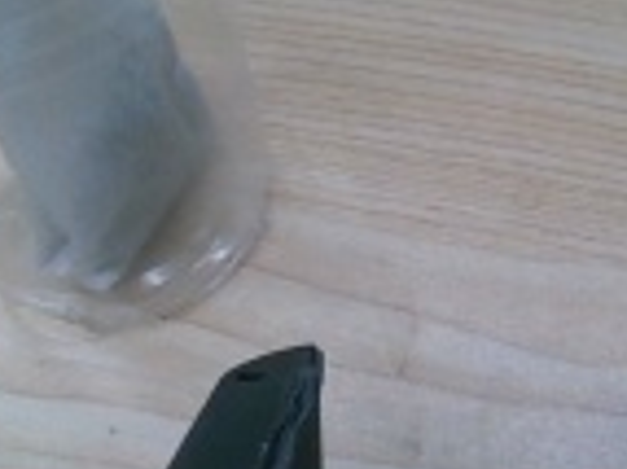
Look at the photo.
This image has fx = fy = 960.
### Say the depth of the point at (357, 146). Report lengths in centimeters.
16 centimeters.

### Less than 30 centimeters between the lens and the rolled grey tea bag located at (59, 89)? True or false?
True.

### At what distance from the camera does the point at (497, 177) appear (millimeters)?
154 millimeters.

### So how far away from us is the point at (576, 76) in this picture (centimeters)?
17 centimeters.

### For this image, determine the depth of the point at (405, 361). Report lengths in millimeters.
136 millimeters.

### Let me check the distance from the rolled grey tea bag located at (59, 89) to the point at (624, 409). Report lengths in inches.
3 inches.

